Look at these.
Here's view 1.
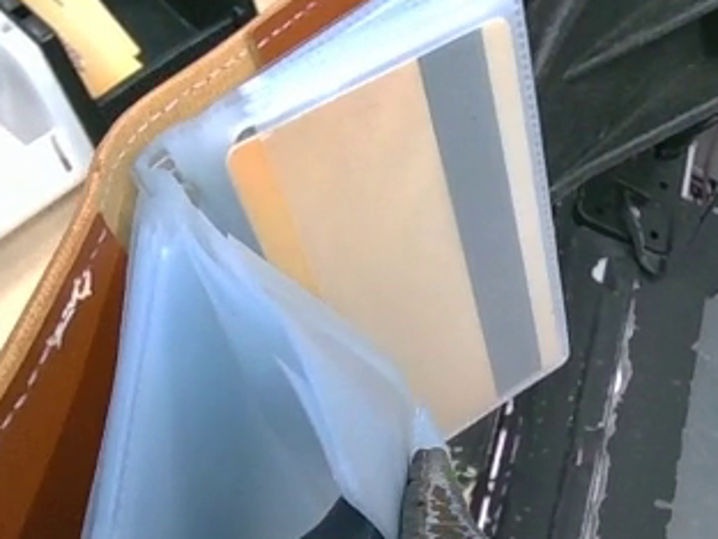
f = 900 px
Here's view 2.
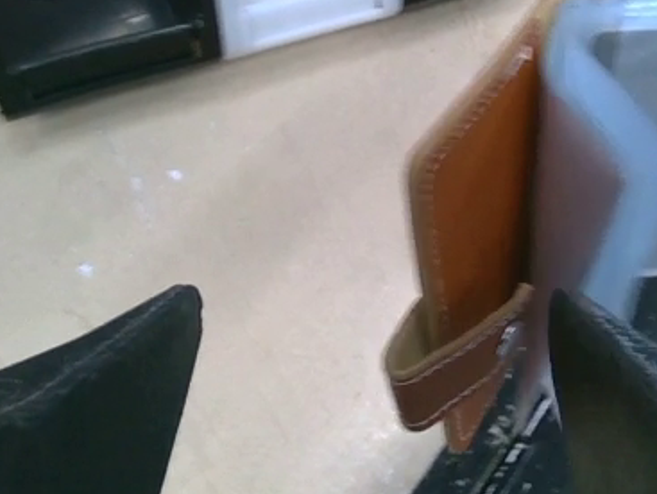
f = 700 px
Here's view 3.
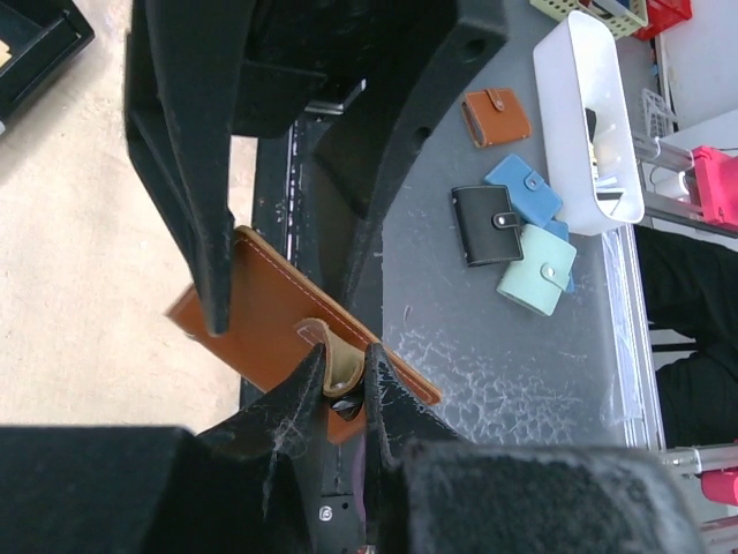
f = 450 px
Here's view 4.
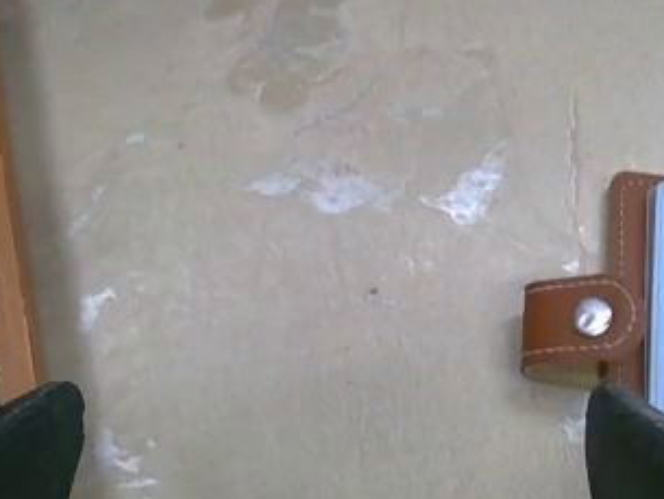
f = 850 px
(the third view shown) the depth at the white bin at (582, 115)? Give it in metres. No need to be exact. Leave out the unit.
0.63
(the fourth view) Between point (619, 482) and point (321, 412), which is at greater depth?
point (321, 412)
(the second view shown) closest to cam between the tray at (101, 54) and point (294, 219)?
tray at (101, 54)
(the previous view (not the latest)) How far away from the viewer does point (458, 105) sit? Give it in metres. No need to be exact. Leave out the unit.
0.63
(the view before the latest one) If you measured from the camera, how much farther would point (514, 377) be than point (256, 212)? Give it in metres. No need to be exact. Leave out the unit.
0.10
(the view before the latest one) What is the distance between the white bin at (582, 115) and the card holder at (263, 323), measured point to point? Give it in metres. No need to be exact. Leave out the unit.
0.61
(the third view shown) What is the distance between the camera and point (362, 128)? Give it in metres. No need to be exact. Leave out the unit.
0.16
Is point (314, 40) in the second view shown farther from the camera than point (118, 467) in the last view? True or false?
True.
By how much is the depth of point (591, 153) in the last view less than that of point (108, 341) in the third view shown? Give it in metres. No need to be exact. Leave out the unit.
0.14
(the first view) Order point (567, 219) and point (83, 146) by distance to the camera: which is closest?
point (83, 146)
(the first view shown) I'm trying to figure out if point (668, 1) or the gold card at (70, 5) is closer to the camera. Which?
point (668, 1)
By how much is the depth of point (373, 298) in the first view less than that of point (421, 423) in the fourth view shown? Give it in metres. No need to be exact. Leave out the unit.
0.05
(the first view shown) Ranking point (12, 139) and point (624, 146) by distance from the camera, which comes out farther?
point (12, 139)
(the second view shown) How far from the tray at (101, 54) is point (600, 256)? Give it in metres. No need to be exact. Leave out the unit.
0.31
